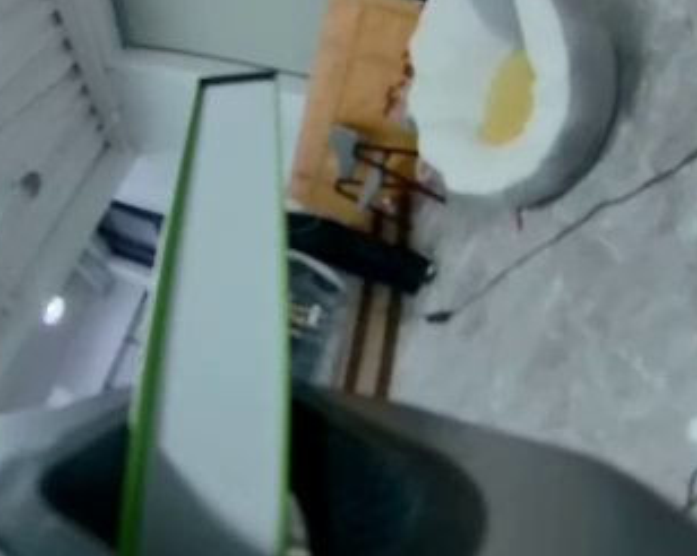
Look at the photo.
Operator: Tell me how far into the scene the seat at (x=514, y=93) sits, measured from the camera. Give it in cm. A rough figure will do.
Robot: 116 cm.
Operator: Estimate the true distance between the book at (x=220, y=331) and the seat at (x=514, y=93). Give it in cm. A rough figure will do.
Robot: 143 cm.
Operator: At what distance from the camera does the book at (x=220, y=331) appear in cm? A rough figure will do.
Robot: 8 cm.
Operator: Tell me how far it is between point (x=139, y=120) and point (x=415, y=87). Give it in cm. A rough figure will do.
Robot: 247 cm.
Operator: Work out how far point (x=415, y=87) is from the camera's viewpoint. Give it in cm. A rough figure will do.
Robot: 145 cm.
Operator: What's the distance between point (x=270, y=353) and point (x=32, y=380) in cm? A rough figure will do.
Robot: 757 cm.
Operator: depth check: point (x=419, y=238) vs point (x=270, y=353), which is farther
Robot: Point (x=419, y=238).
